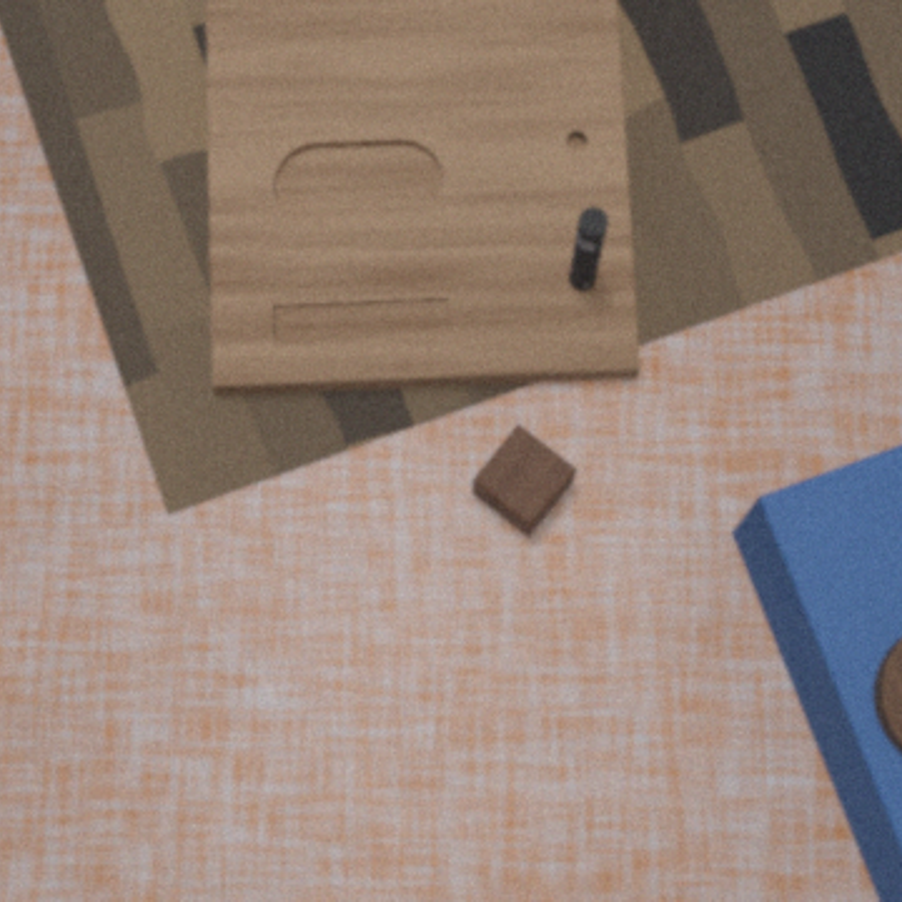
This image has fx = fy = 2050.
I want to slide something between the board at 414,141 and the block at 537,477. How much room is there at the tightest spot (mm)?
17 mm
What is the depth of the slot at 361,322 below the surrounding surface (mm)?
3 mm
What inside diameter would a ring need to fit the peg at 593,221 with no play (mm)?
8 mm
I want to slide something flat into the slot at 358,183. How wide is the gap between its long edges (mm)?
27 mm
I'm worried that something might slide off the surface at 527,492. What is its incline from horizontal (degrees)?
0°
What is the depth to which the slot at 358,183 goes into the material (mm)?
5 mm
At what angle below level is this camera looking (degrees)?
78°
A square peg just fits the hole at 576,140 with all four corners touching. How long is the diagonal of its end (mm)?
6 mm
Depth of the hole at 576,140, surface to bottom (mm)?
6 mm
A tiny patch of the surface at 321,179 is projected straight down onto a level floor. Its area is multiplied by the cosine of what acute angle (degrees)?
0°
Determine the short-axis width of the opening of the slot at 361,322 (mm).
13 mm
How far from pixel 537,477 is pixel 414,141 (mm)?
113 mm
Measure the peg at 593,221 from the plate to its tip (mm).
54 mm
